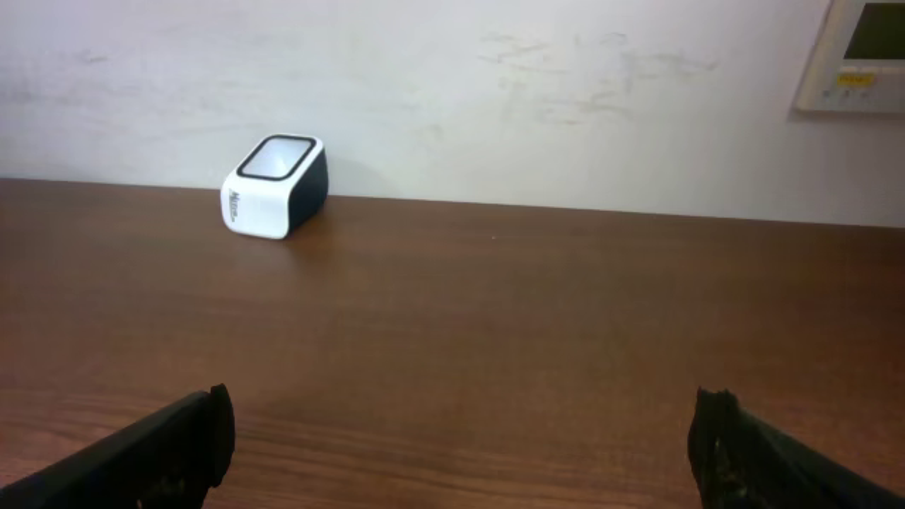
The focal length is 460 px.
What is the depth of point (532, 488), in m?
0.264
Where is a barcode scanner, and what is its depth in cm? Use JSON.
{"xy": [276, 187], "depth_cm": 50.8}
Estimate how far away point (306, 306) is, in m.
0.417
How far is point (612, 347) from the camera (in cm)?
37.3
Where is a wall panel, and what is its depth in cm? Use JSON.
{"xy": [856, 57], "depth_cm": 48.6}
